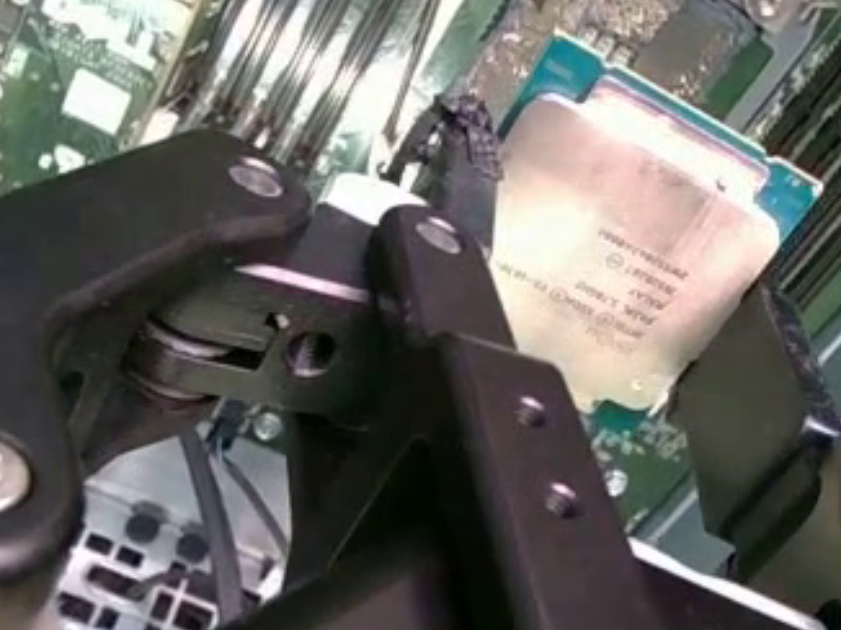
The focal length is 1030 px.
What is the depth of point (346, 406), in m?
0.112
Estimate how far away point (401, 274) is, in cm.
10.5
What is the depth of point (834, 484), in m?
0.118
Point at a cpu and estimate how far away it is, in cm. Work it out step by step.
Pixel: (643, 254)
Edges: (504, 175), (730, 310)
Apparent size = sqrt((730 - 504)^2 + (310 - 175)^2) = 263 px
Real size: about 4.1 cm
Distance from the camera = focal length * real size / apparent size = 1030 * 4.1 / 263 = 16.1 cm
